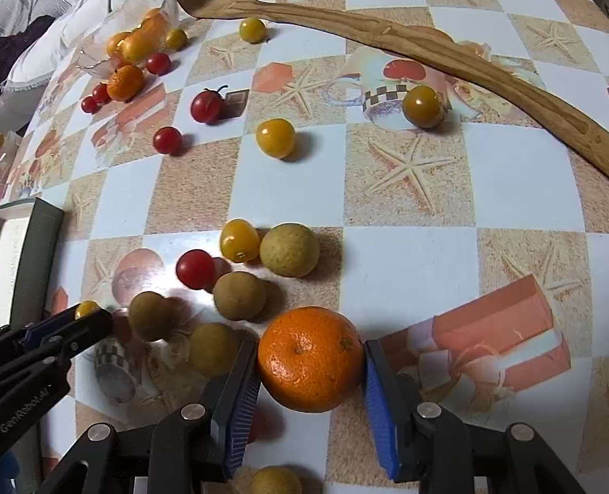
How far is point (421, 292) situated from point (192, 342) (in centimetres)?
11.0

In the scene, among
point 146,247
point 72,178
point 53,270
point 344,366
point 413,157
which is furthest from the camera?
point 72,178

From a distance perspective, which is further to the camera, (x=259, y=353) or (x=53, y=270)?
(x=53, y=270)

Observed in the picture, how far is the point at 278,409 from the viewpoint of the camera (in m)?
0.142

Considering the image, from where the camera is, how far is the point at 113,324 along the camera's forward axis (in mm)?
179

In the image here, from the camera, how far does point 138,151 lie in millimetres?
224

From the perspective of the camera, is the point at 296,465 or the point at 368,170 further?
the point at 368,170

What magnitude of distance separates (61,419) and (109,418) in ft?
0.246

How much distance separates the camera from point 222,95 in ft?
0.696

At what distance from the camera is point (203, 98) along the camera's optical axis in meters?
0.191

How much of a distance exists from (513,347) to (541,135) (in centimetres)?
12.0

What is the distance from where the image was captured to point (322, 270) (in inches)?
6.13

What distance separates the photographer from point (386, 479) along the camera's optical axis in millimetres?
118

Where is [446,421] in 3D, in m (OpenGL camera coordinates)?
(0.035, -0.043, -0.066)

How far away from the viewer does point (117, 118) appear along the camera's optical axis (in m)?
0.251

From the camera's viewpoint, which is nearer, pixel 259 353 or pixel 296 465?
pixel 259 353

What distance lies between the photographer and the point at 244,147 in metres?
0.191

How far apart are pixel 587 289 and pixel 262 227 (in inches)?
6.88

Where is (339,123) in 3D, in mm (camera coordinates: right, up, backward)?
(20, 72, -177)

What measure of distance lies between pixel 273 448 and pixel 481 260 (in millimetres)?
136

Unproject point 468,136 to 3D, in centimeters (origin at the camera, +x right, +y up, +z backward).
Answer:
(8.8, 6.2, -15.3)

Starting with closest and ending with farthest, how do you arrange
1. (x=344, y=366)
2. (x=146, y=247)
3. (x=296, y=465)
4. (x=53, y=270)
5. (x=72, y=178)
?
(x=344, y=366), (x=296, y=465), (x=146, y=247), (x=53, y=270), (x=72, y=178)

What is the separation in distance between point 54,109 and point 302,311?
1.581 ft
